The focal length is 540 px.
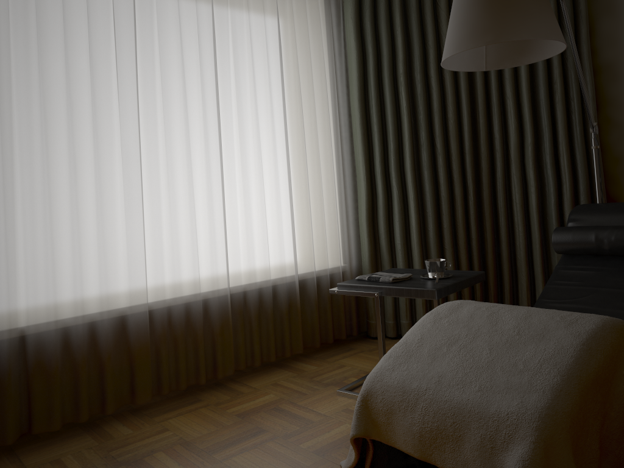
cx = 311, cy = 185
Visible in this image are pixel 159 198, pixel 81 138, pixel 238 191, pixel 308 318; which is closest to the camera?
pixel 81 138

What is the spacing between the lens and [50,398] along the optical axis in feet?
7.32

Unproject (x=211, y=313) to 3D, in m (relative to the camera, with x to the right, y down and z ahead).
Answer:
(-0.52, 0.66, 2.77)

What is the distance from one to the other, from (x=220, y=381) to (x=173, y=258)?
0.73 metres

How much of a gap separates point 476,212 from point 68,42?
2487 mm

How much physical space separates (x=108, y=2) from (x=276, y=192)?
1.29 metres

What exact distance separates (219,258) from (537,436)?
1852 mm

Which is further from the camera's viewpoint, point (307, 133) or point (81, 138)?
point (307, 133)

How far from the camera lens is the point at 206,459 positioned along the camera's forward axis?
197 centimetres

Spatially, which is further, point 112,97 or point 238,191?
point 238,191

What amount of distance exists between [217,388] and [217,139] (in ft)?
4.18

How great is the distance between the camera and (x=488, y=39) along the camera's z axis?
186 cm

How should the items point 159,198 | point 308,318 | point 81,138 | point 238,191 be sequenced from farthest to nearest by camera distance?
point 308,318
point 238,191
point 159,198
point 81,138

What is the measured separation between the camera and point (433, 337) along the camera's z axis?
1.75 m

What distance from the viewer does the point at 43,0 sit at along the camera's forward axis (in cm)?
235

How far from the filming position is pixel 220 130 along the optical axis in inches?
113

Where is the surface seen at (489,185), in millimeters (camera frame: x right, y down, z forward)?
(1123, 0, 3414)

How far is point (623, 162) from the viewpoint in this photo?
3422 millimetres

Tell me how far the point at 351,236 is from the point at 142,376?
1.52 meters

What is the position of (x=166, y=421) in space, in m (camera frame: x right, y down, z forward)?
(-0.64, 1.03, 2.35)

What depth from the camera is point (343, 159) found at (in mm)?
3429

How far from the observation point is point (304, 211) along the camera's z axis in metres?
3.22

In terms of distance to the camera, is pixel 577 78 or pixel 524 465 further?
pixel 577 78
